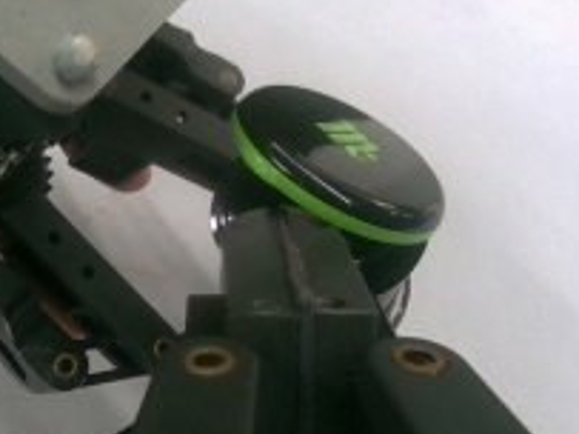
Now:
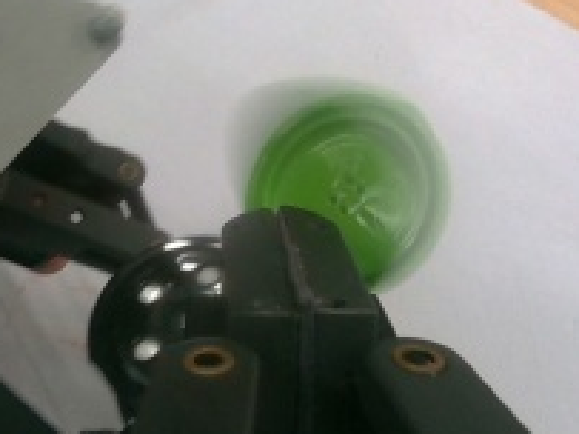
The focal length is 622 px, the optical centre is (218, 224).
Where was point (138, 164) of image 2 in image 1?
[237, 73]
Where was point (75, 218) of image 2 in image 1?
[179, 120]
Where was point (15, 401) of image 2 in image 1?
[123, 291]
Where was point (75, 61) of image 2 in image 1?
out of view
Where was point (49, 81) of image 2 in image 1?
out of view
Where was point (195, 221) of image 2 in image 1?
hidden
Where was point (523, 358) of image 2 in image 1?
out of view
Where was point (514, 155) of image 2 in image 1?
out of view
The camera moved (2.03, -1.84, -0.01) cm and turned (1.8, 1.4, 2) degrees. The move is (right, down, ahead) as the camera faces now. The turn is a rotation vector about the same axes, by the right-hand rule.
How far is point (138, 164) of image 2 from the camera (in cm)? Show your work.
Same point in image 1: (237, 73)
Lens distortion: small
Corrected for the turn = (237, 73) rotated by (-1.8, -1.4, -2) degrees = (217, 93)
Disparity in x = 217 - 138 = 79 px
Pixels from centre = 217 - 218 = -1 px
Depth = (focal length * move right - pixels from centre * move ahead) / disparity = (622 * 2.03 - (-1) * (-0.01)) / 79 = (1262.66 - 0.01) / 79 = 1262.65 / 79 = 16.0 cm
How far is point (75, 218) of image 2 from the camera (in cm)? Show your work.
Same point in image 1: (179, 120)
Lens distortion: small
Corrected for the turn = (179, 120) rotated by (-1.8, -1.4, -2) degrees = (161, 141)
Disparity in x = 161 - 75 = 86 px
Pixels from centre = 161 - 218 = -57 px
Depth = (focal length * move right - pixels from centre * move ahead) / disparity = (622 * 2.03 - (-57) * (-0.01)) / 86 = (1262.66 - 0.57) / 86 = 1262.09 / 86 = 14.7 cm
